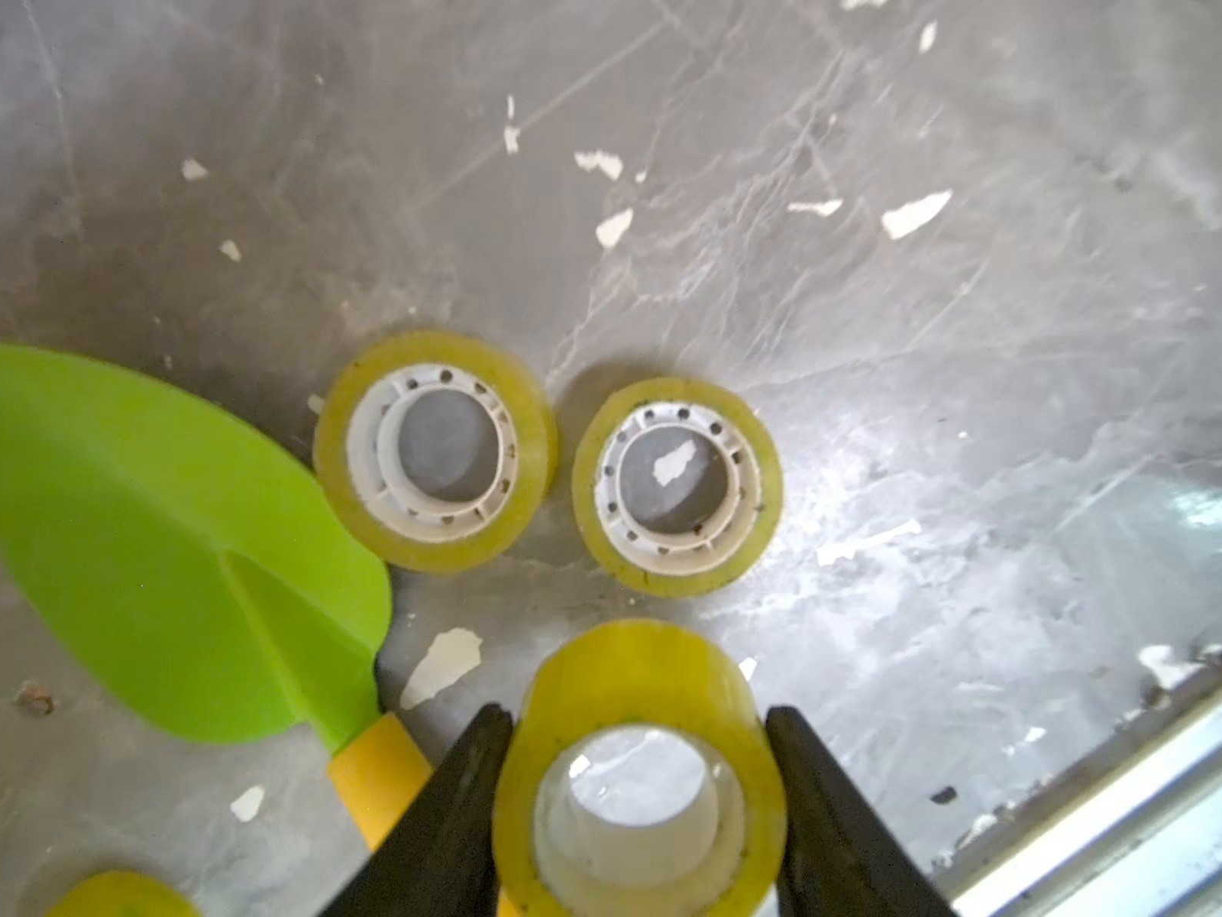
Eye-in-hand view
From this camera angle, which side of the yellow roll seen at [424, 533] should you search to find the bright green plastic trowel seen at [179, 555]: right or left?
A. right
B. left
B. left
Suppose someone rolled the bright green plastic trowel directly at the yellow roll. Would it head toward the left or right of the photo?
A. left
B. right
B. right
